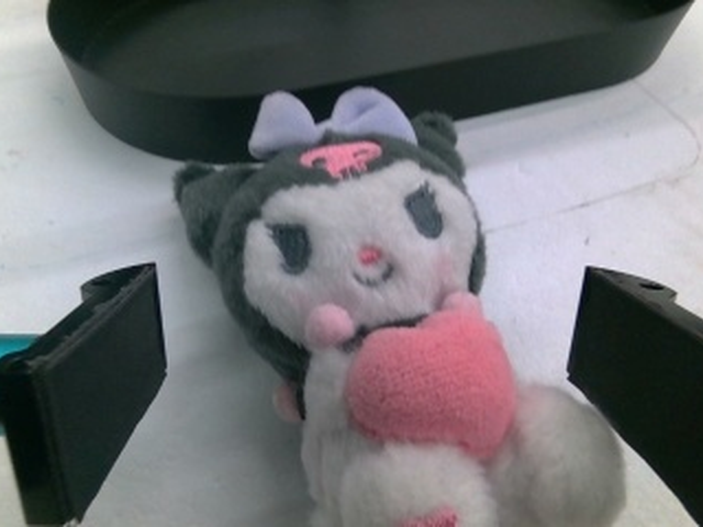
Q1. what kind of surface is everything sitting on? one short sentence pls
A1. Everything is on a white, slightly marked surface.

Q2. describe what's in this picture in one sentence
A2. A dark grey and white plush character with a lilac bow and a pink heart lies between two black gripper jaws, with a black rounded tray behind it.

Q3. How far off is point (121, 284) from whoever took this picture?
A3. 83 millimeters.

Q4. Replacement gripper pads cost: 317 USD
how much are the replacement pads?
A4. 317 USD

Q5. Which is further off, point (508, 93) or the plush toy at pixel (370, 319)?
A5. Point (508, 93).

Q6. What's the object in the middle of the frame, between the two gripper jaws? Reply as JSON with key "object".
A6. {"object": "plush toy"}

